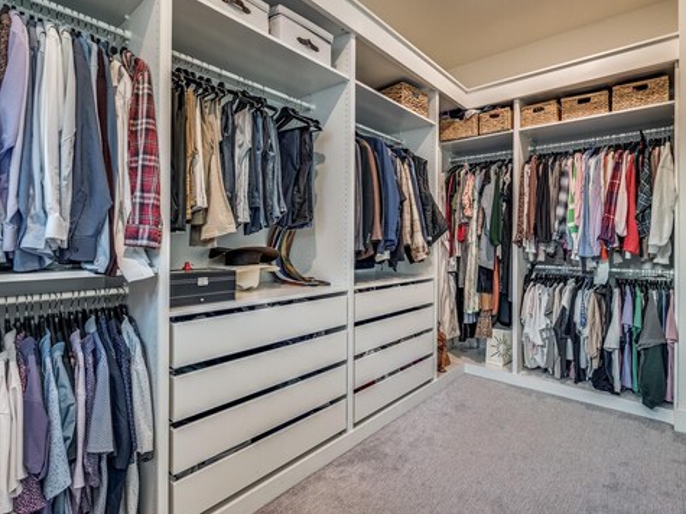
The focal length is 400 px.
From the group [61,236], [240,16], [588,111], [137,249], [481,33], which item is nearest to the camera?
[61,236]

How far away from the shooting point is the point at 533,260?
116 inches

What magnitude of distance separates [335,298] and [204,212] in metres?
0.78

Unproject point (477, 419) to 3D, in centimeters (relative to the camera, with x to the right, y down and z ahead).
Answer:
(82, 98, 245)

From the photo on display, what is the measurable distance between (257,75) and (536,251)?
7.19 ft

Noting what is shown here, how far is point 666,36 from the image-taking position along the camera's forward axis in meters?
2.24

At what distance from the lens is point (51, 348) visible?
132cm

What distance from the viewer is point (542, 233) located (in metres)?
2.73

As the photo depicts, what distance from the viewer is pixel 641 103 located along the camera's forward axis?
2.37 m

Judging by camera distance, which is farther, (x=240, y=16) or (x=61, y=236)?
(x=240, y=16)

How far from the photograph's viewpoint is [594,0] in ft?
9.10

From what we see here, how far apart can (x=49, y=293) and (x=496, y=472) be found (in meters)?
2.01

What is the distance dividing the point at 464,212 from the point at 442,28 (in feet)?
5.03

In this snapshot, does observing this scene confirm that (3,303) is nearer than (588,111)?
Yes

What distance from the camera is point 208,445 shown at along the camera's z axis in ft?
5.09

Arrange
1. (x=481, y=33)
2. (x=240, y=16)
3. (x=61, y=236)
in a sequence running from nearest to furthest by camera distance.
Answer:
(x=61, y=236), (x=240, y=16), (x=481, y=33)

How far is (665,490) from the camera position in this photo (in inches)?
68.3

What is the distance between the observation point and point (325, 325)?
2.03 meters

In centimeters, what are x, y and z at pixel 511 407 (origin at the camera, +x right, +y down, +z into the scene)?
(109, 97, 260)

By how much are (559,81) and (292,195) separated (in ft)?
6.61

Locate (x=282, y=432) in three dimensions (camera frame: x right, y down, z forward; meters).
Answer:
(-0.26, 0.77, 1.82)

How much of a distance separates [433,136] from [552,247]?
1157mm
